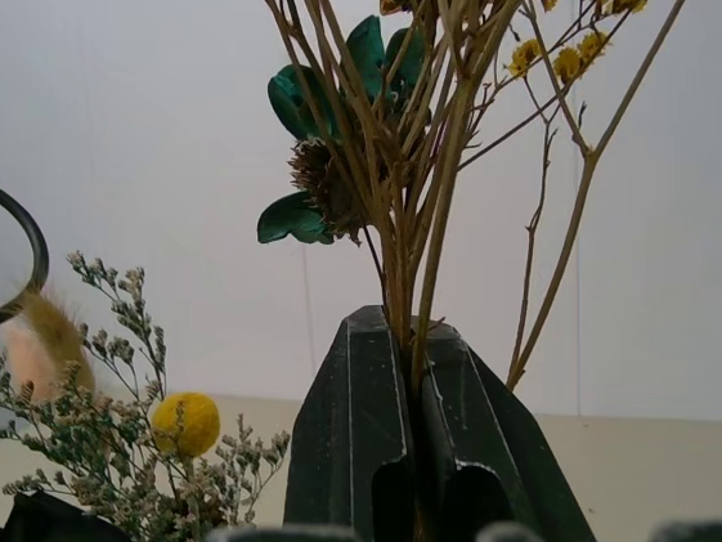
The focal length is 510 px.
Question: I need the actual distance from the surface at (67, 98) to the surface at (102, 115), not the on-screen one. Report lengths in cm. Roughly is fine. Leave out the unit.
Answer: 7

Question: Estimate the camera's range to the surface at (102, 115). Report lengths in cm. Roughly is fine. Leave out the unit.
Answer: 81

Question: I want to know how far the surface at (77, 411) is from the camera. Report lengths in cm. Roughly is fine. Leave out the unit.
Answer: 19

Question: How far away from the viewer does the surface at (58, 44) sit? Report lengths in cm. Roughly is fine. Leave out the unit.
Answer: 81

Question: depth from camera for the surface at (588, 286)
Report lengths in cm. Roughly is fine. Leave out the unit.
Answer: 62

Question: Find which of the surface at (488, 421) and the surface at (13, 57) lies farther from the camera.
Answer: surface at (13, 57)

